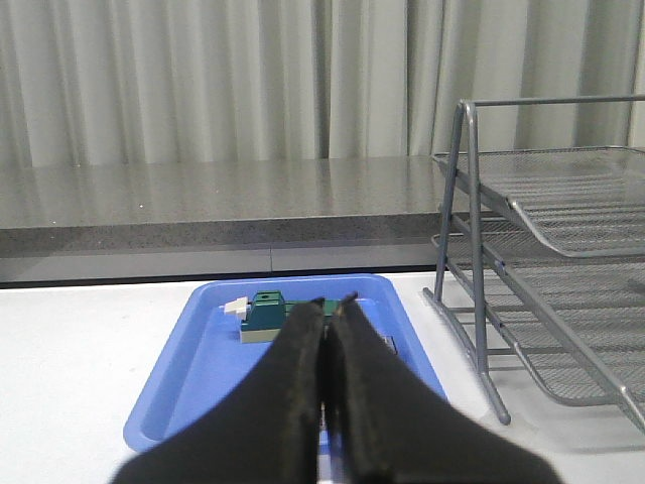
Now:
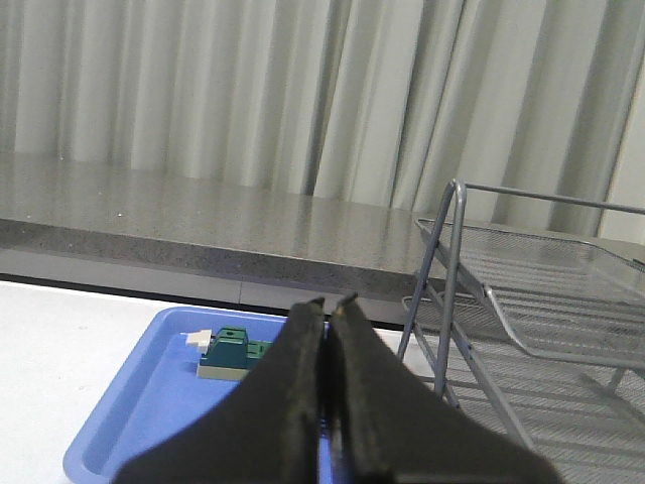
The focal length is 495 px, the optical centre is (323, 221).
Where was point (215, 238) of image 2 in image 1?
[236, 212]
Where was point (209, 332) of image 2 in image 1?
[244, 299]
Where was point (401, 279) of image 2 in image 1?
[428, 219]
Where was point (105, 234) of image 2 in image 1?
[129, 225]
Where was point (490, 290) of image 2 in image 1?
[515, 202]
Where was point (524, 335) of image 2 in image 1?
[557, 240]
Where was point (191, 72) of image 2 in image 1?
[185, 55]
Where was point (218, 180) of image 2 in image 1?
[232, 160]
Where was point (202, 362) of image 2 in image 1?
[243, 328]
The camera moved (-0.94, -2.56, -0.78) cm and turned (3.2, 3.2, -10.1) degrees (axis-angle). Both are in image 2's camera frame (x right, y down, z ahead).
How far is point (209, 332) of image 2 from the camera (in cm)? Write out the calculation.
Match in image 1: (244, 299)
Lens distortion: small
Corrected for the turn = (244, 299) rotated by (-3.2, -3.2, 10.1) degrees = (199, 311)
Parallax in y = 311 - 332 = -21 px
Pixels from centre = 311 - 221 = 90 px
Depth = (focal length * move down - pixels from centre * move ahead) / parallax = (495 * (-2.56) - 90 * (-0.78)) / (-21) = (-1267.2 - (-70.2)) / (-21) = -1197 / (-21) = 57.0 cm
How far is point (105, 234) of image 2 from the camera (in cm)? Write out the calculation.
Match in image 1: (129, 225)
Lens distortion: small
Corrected for the turn = (129, 225) rotated by (-3.2, -3.2, 10.1) degrees = (96, 216)
Parallax in y = 216 - 234 = -18 px
Pixels from centre = 216 - 221 = -5 px
Depth = (focal length * move down - pixels from centre * move ahead) / parallax = (495 * (-2.56) - (-5) * (-0.78)) / (-18) = (-1267.2 - 3.9) / (-18) = -1271.1 / (-18) = 70.6 cm
